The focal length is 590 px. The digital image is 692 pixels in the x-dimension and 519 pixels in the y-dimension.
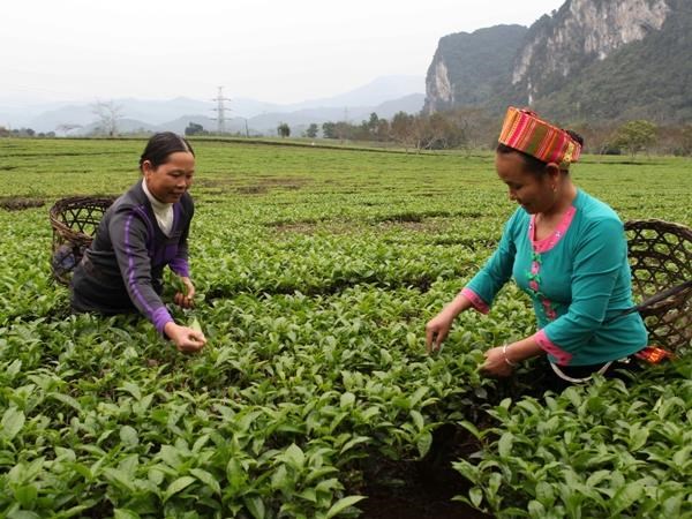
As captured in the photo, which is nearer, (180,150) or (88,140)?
(180,150)

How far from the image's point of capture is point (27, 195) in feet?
66.1

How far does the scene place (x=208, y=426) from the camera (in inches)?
101

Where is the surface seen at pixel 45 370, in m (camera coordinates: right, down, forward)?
(-1.56, 0.58, 3.09)

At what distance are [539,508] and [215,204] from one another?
16.9m

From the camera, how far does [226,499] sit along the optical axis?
6.77ft

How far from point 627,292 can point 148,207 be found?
2767 mm

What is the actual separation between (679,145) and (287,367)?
8632 centimetres

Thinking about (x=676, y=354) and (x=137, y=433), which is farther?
(x=676, y=354)

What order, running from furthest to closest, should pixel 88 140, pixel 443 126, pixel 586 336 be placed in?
pixel 443 126, pixel 88 140, pixel 586 336

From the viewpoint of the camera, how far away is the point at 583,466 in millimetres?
2254

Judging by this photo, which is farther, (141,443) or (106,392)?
(106,392)

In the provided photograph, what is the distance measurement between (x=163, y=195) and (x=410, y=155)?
186ft

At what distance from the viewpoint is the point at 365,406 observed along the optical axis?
2725 millimetres

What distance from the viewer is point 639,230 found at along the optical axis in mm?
3818

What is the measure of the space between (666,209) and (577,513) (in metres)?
16.7

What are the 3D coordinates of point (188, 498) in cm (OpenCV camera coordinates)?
(-54, 82, 204)

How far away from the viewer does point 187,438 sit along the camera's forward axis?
243 centimetres

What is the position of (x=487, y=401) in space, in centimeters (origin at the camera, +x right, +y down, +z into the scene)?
(76, 76, 319)

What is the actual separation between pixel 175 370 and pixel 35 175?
29656 millimetres

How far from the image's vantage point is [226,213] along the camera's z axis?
13750 mm

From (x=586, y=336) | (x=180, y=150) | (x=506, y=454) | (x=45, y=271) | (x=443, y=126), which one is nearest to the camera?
(x=506, y=454)

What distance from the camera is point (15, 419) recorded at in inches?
97.9
